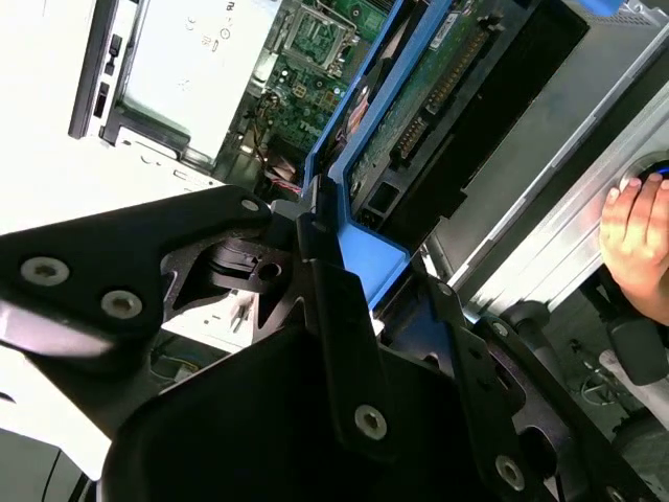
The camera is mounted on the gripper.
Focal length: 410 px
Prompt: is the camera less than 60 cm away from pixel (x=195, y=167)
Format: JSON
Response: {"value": true}

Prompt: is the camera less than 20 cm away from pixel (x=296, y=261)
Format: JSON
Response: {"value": true}

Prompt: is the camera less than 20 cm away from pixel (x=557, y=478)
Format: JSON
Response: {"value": true}

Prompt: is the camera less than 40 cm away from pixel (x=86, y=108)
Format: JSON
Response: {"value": true}

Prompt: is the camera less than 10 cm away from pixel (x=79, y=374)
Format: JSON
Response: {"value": true}

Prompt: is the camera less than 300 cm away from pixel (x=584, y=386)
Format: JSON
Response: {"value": true}

